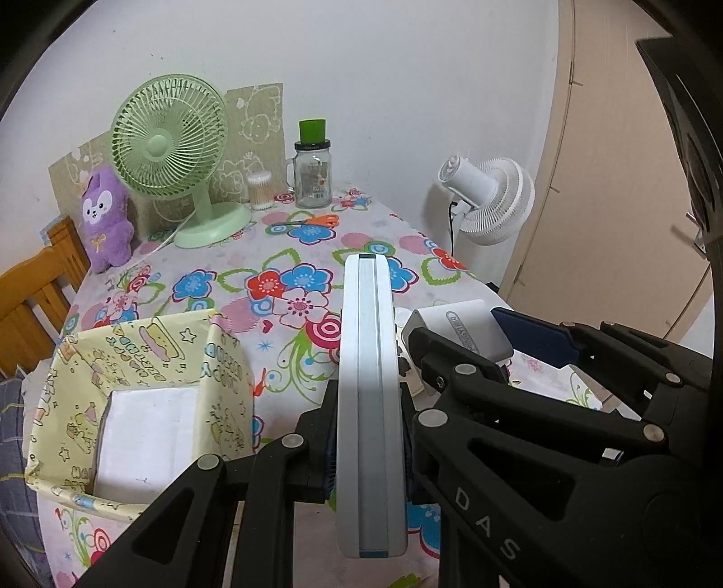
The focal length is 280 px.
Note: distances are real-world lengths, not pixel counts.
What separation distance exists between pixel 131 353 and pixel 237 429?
0.130 meters

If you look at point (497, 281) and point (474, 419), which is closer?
point (474, 419)

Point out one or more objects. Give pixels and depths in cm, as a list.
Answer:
- open yellow cartoon-printed box (217, 358): 16.5 cm
- white block (145, 434): 18.7 cm
- flat white calculator (371, 407): 8.5 cm

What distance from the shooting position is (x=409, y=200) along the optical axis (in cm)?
80.7

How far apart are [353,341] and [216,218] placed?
1.685 feet

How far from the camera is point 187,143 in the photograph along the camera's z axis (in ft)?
0.921

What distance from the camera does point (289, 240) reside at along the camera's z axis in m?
0.442

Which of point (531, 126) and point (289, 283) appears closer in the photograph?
point (289, 283)

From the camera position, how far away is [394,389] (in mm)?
88

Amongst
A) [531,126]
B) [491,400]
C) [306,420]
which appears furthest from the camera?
[531,126]

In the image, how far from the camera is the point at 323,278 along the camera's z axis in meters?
0.369

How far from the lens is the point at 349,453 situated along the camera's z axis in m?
0.075

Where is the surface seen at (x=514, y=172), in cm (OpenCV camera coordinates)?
(41.5, -39.7, 61.1)

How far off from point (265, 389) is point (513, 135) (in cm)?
112.6

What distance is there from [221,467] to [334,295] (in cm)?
29.2

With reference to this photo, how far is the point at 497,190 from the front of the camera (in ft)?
2.150

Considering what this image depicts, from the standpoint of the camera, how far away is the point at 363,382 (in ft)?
0.295

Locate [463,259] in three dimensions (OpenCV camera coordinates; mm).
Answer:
(439, -249, 1157)
